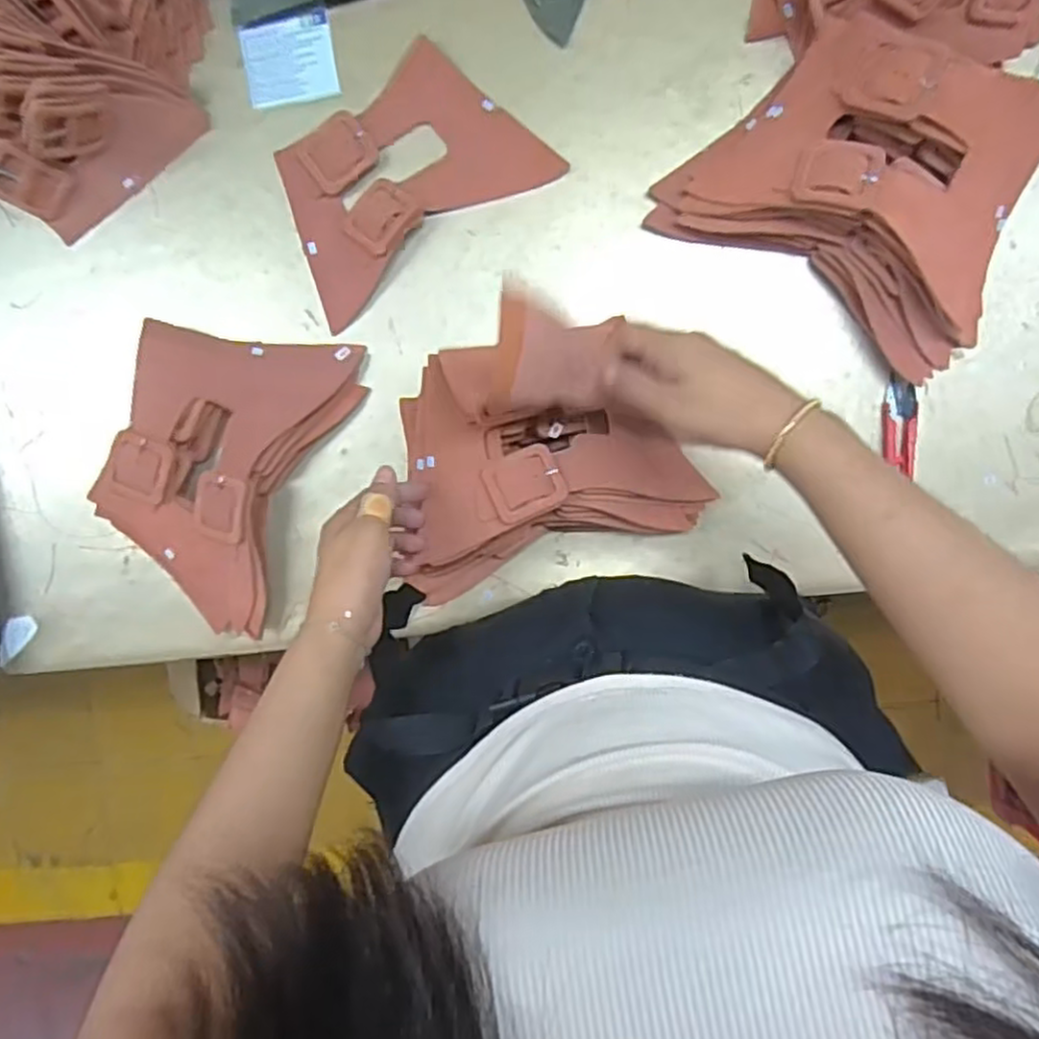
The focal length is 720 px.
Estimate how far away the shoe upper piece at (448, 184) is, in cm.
55.0
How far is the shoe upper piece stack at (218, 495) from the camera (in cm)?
57.6
